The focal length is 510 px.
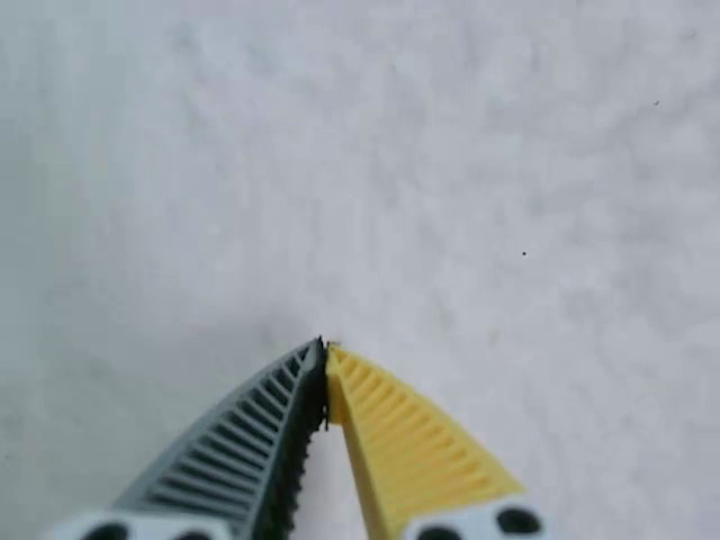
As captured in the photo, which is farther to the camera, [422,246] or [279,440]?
[422,246]

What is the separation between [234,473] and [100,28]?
0.143m

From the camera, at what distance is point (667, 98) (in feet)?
0.497

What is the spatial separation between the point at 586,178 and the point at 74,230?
149mm

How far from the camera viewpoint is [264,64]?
0.155m

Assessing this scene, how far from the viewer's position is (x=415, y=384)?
13.8 cm

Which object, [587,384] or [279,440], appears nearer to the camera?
[279,440]

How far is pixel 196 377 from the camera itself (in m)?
0.139

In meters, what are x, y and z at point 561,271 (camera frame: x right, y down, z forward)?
(0.056, 0.000, 0.143)

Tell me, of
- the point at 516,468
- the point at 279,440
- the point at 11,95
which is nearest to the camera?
the point at 279,440

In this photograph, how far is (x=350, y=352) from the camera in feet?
0.414

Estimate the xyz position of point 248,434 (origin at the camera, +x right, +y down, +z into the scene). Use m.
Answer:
(-0.022, 0.031, 0.098)

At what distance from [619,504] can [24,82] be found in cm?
20.9

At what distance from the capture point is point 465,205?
147mm

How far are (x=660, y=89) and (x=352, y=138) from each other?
93 mm

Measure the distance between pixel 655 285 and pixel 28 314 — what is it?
0.175 metres

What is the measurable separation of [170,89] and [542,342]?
13.2 cm

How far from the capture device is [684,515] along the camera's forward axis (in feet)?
0.432

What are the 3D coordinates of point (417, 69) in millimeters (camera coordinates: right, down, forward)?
(17, -61, 154)

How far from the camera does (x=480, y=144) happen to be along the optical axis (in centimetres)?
15.0

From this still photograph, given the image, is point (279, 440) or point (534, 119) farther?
point (534, 119)

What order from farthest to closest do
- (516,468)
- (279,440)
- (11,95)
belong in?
1. (11,95)
2. (516,468)
3. (279,440)

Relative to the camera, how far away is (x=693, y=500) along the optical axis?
5.21 inches
